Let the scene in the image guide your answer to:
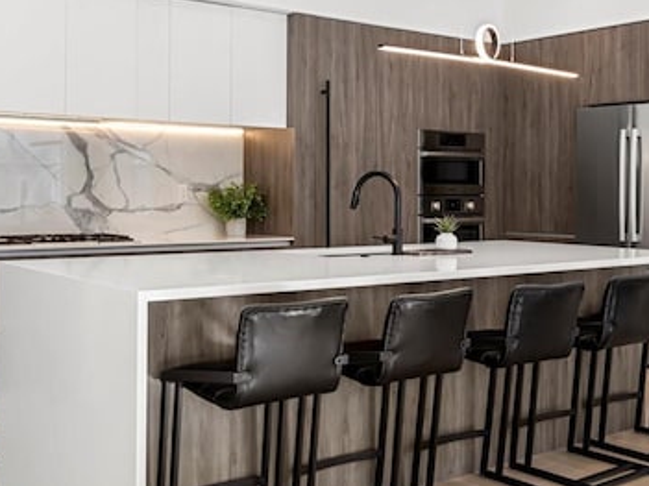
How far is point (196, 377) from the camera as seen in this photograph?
8.51 feet

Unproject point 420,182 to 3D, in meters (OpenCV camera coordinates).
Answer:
(0.71, -0.45, 6.47)

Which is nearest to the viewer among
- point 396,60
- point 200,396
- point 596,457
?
point 200,396

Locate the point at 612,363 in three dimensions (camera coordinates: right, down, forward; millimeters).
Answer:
(1435, 596, 4485)

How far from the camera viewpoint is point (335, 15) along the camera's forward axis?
593cm

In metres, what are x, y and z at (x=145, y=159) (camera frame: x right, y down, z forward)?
(-1.18, -0.55, 5.64)

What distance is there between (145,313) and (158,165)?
3.41 meters

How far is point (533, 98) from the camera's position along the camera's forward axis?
683 centimetres

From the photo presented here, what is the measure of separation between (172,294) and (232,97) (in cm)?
322

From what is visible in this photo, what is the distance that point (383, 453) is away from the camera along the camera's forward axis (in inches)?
133

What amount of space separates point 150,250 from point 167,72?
109cm

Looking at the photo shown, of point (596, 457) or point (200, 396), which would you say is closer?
point (200, 396)

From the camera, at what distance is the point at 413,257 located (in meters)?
3.78

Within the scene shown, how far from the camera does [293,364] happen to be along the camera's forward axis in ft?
8.61

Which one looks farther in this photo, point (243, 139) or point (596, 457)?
point (243, 139)

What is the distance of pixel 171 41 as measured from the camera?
5.21 metres

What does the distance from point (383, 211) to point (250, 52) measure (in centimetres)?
151

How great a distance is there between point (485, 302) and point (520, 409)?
0.52 metres

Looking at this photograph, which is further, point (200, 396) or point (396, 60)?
point (396, 60)

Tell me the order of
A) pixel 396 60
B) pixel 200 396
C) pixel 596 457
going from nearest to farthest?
pixel 200 396
pixel 596 457
pixel 396 60

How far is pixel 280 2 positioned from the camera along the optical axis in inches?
221

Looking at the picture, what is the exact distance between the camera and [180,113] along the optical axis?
5284 mm

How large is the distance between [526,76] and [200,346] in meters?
4.72
